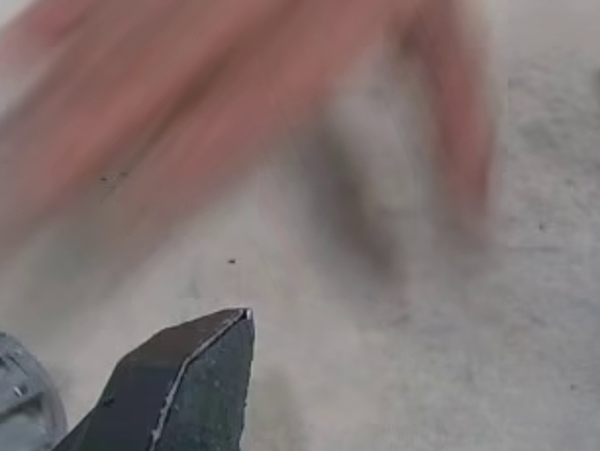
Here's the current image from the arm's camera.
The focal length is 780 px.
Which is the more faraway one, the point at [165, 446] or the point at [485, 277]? The point at [485, 277].
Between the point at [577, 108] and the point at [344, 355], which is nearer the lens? The point at [344, 355].
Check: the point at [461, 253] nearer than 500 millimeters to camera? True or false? True.
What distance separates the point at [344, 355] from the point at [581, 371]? Roughly 59 millimeters.
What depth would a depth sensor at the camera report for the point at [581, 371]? Roughly 182 millimeters.
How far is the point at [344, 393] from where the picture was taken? Roughly 173 millimeters.
